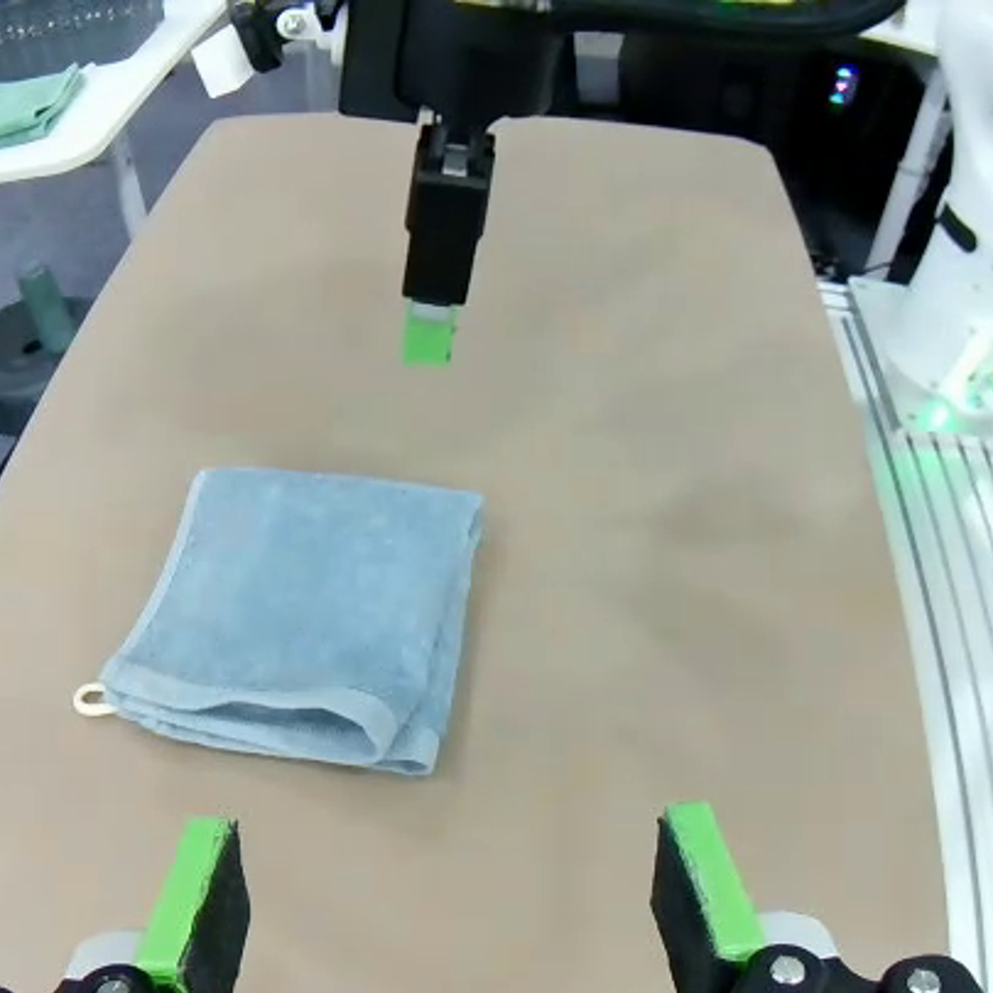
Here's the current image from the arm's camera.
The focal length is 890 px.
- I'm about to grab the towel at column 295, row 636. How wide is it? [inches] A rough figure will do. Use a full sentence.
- The real-world width of the towel at column 295, row 636 is close to 7 in.
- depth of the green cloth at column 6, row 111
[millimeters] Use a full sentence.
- The depth of the green cloth at column 6, row 111 is 887 mm.
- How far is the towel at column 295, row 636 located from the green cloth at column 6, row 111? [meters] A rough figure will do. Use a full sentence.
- The segment joining the towel at column 295, row 636 and the green cloth at column 6, row 111 has a length of 0.87 m.
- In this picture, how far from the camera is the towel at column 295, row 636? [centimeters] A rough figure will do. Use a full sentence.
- The camera sees the towel at column 295, row 636 at a depth of 49 cm.
